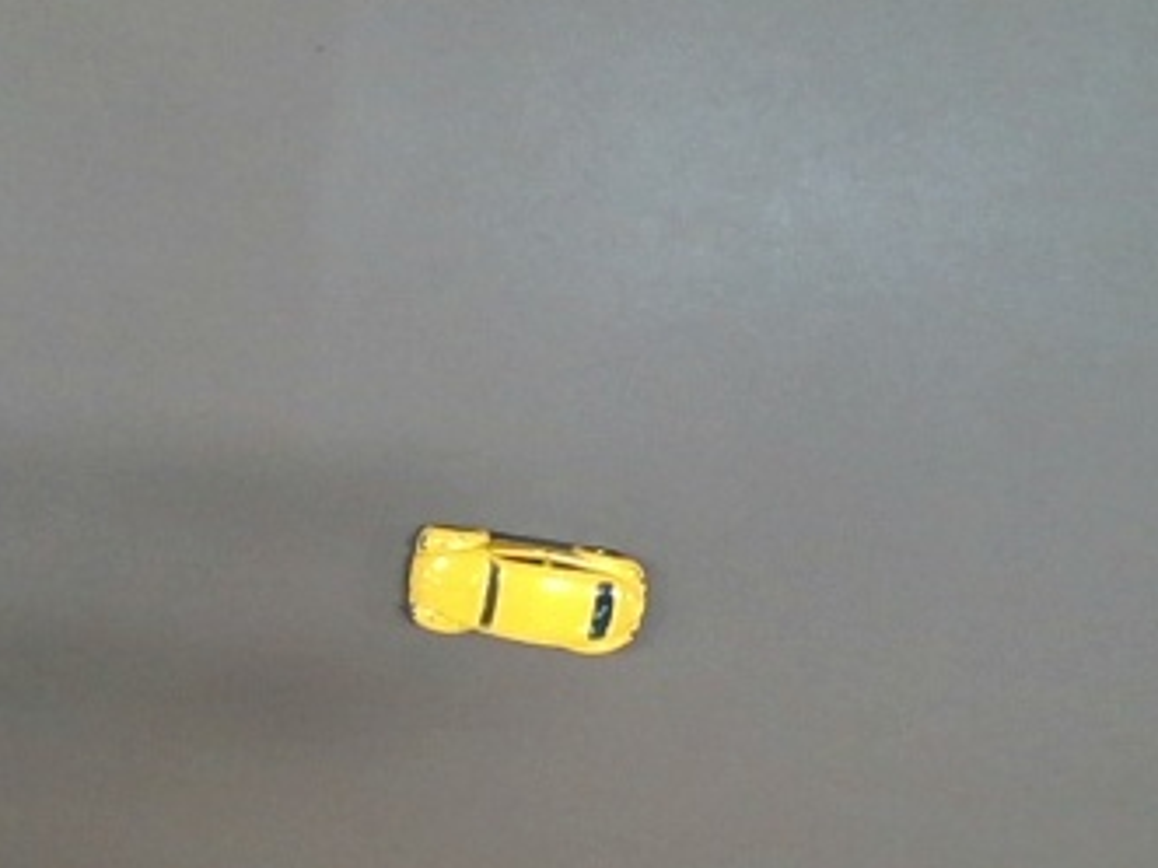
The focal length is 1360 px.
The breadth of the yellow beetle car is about 4.5 cm.
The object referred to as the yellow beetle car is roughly 10.2 cm long.
